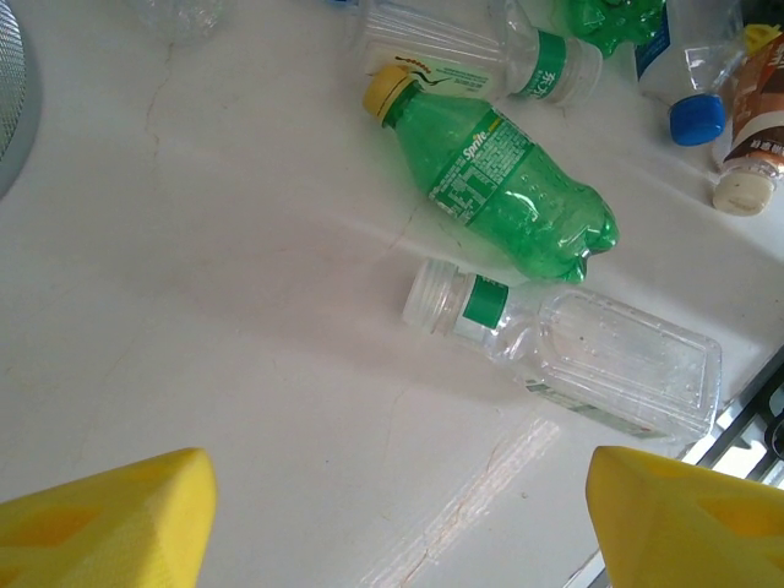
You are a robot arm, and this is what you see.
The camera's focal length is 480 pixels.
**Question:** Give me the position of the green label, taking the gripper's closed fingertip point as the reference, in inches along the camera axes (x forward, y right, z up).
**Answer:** (6.2, 1.8, 1.2)

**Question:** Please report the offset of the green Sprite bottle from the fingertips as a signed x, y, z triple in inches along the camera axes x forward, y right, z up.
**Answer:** (6.3, 2.5, 3.5)

